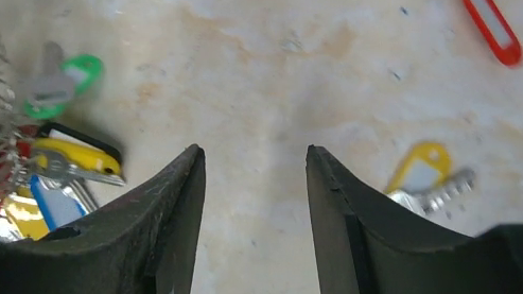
To crop away whatever lies beyond the yellow-tagged key seen at (424, 167), on the side opposite the red-tagged key seen at (503, 41), which edge of the image would you trim, right or left?
A: right
B: left
-> B
From the camera's view, which way, left or right, would the yellow-tagged key seen at (424, 167) need to slide to meet the gripper?
A: left
B: right
-> A
